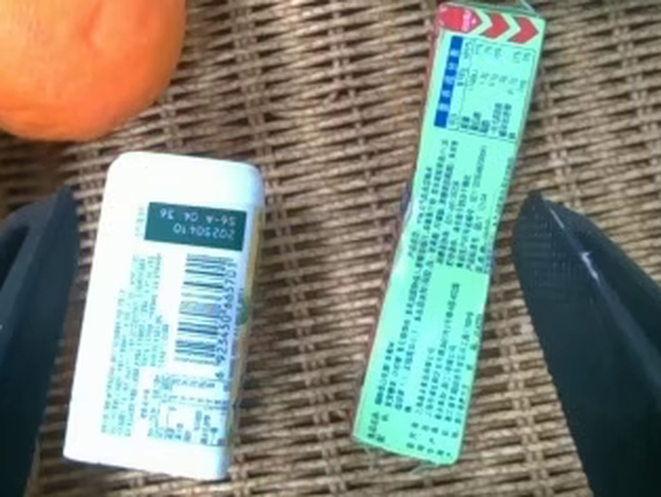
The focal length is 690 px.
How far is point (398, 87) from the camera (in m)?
0.217
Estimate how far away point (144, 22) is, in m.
0.168
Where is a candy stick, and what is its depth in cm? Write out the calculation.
Location: (447, 228)
Endpoints: (403, 456), (494, 4)
Size in pixels = sqrt((494 - 403)**2 + (456 - 4)**2) = 461 px
Actual size ~ 12.7 cm
Depth = focal length * actual size / size in pixels = 690 * 12.7 / 461 = 19.0 cm
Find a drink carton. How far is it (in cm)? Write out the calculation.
Location: (169, 312)
Endpoints: (144, 471), (185, 155)
Size in pixels = sqrt((185 - 144)**2 + (471 - 155)**2) = 319 px
Actual size ~ 7.8 cm
Depth = focal length * actual size / size in pixels = 690 * 7.8 / 319 = 16.9 cm
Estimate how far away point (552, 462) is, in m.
0.199
